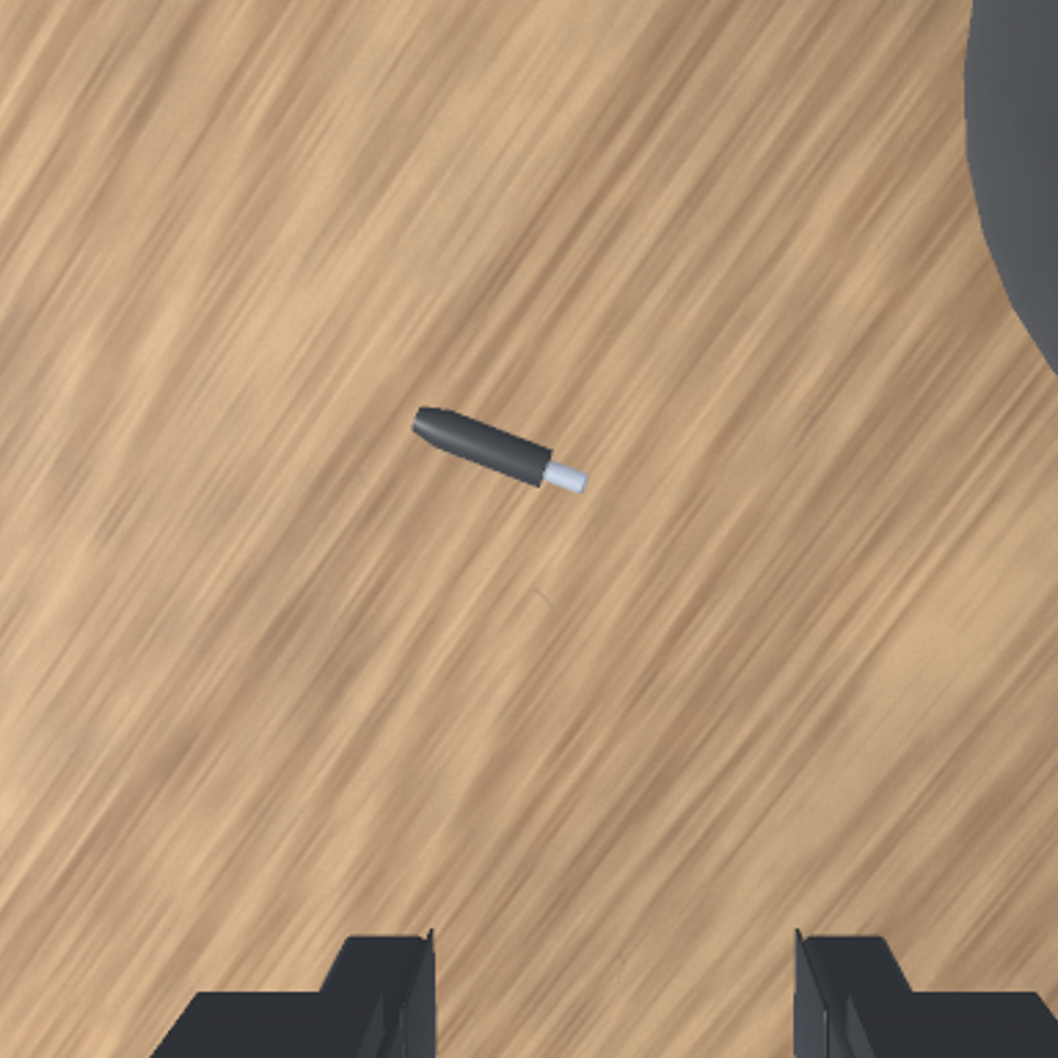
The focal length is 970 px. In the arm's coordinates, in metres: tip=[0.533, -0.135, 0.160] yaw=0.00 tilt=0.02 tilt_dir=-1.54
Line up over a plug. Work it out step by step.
Plug: pixel (494, 450)
Where the gripper would land: (612, 720)
Gap right in the picture ~ -0.029 m
Gap up in the picture ~ 0.073 m
Picture right, in the arm's axes = (cos(yaw), sin(yaw)) = (cos(0.00), sin(0.00)) = (1.000, 0.000)
Picture up, in the arm's axes = (-sin(yaw), cos(yaw)) = (0.000, 1.000)
Move = gap right * picture right + gap up * picture up = -0.029 * (1.000, 0.000) + 0.073 * (0.000, 1.000) = (-0.029, 0.073) m
Goal = tip + move = (0.533, -0.135) + (-0.029, 0.073) = (0.504, -0.062) m
Distance to move = sqrt((-0.029)**2 + 0.073**2) = 0.079 m
Lined up to begin with (within 0.02 m)? 0.079 >= 0.02, so no
